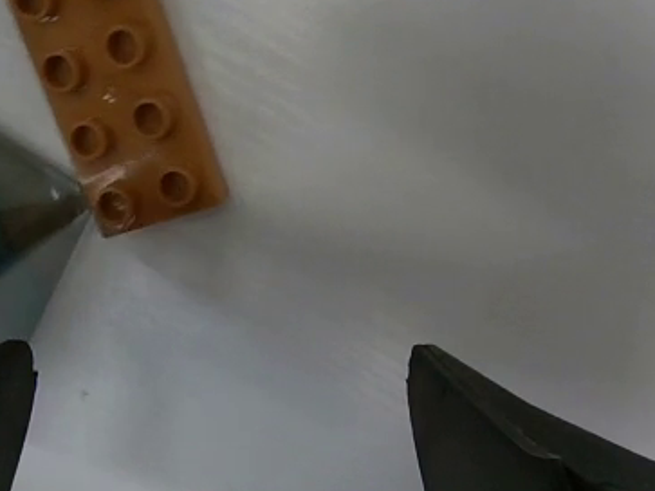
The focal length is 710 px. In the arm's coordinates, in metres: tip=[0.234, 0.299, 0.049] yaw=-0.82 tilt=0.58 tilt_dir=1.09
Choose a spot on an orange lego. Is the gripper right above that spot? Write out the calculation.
Orange lego: at (87, 6)
Spot straight below the gripper: (250, 301)
Error right in the picture ≈ -0.035 m
Error up in the picture ≈ 0.071 m
Picture right, in the arm's axes = (cos(yaw), sin(yaw)) = (cos(-0.82), sin(-0.82)) = (0.682, -0.731)
Picture up, in the arm's axes = (-sin(yaw), cos(yaw)) = (0.731, 0.682)
Move = error right × picture right + error up × picture up = -0.035 × (0.682, -0.731) + 0.071 × (0.731, 0.682) = (0.028, 0.074) m
Goal = tip + move = (0.234, 0.299) + (0.028, 0.074) = (0.262, 0.373) m
Length of the move = √(0.028² + 0.074²) = 0.079 m
Lined up (within 0.02 m)? 0.079 ≥ 0.02, so no
